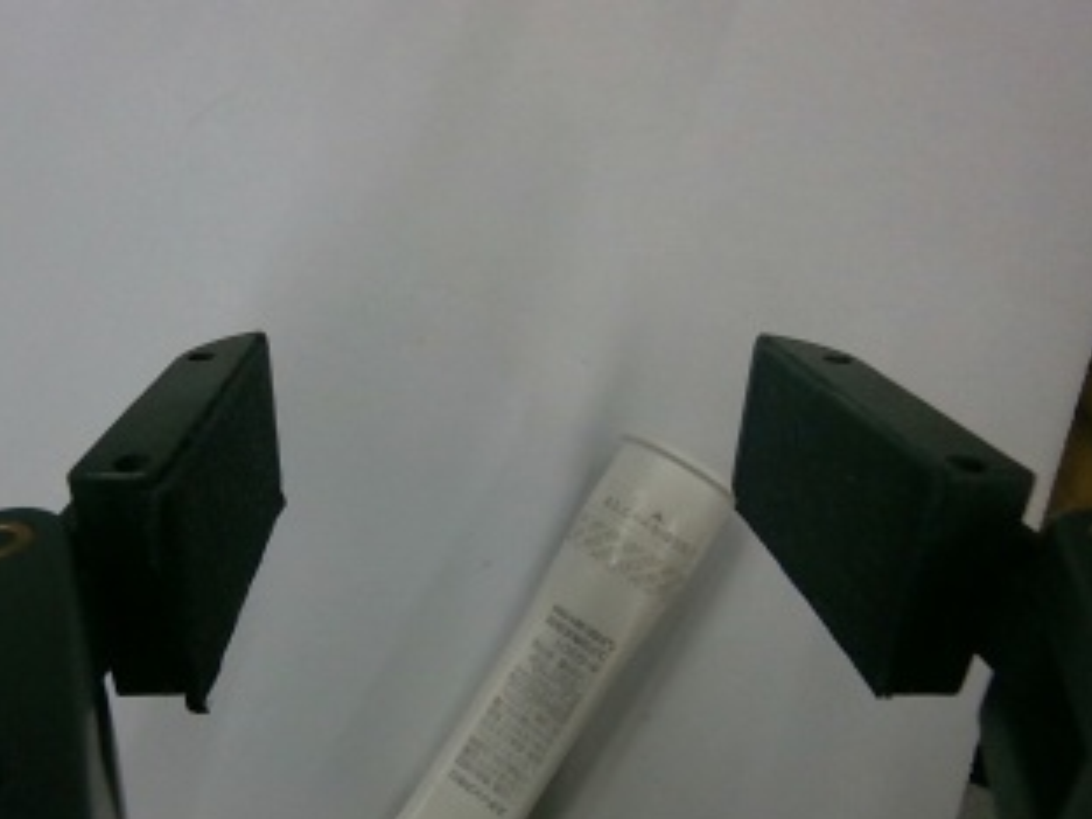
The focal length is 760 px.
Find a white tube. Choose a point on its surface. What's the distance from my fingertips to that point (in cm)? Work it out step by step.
Where the fingertips would meet: at (522, 434), depth ≈ 11.2 cm
White tube: at (572, 652), depth ≈ 14.2 cm
Ahead = object depth - fingertip depth = 14.2 - 11.2 = 3.0 cm
Right of the fingertips ≈ 1.2 cm
Down from the fingertips ≈ 4.1 cm
Straight-line distance = √(ahead² + right² + down²) = √(3.0² + 1.2² + 4.1²) = 5.2 cm
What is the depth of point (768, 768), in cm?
15.2
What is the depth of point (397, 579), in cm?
17.1
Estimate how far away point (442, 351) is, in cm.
17.8
